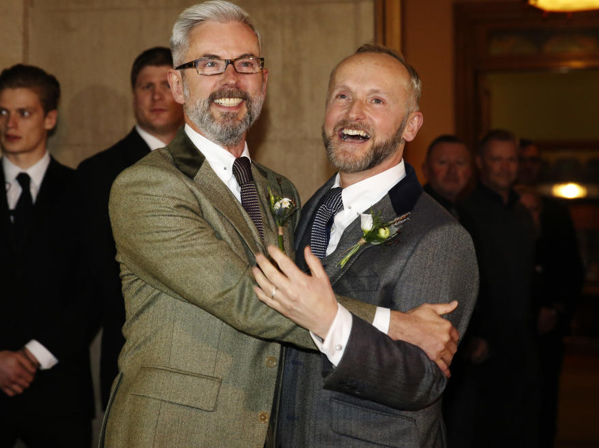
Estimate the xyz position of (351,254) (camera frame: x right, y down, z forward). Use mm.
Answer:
(150, 87, 2385)

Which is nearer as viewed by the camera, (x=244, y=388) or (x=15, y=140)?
(x=244, y=388)

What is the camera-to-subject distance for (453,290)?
2.33 metres

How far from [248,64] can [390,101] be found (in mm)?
469

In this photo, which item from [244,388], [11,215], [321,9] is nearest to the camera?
[244,388]

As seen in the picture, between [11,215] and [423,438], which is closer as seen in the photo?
[423,438]

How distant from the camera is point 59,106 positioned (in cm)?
485

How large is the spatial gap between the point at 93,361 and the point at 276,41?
84.6 inches

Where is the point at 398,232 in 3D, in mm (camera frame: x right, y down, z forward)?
(287, 24, 2383)

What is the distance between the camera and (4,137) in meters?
3.97

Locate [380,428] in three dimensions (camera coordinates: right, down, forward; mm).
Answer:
(227, 574, 2298)

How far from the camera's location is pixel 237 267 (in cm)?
217

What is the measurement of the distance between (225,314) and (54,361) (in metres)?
1.85

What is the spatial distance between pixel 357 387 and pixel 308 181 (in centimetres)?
270

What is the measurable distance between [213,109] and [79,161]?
257 cm

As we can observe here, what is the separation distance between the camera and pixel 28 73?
13.2 ft

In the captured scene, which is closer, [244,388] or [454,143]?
[244,388]

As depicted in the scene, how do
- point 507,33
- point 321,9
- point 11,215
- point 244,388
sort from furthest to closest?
point 507,33 → point 321,9 → point 11,215 → point 244,388

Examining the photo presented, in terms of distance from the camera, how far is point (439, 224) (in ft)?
7.78

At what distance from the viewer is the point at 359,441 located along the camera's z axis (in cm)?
230

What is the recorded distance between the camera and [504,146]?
5290 millimetres

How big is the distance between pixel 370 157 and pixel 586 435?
486 cm

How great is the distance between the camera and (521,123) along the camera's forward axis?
35.2 ft
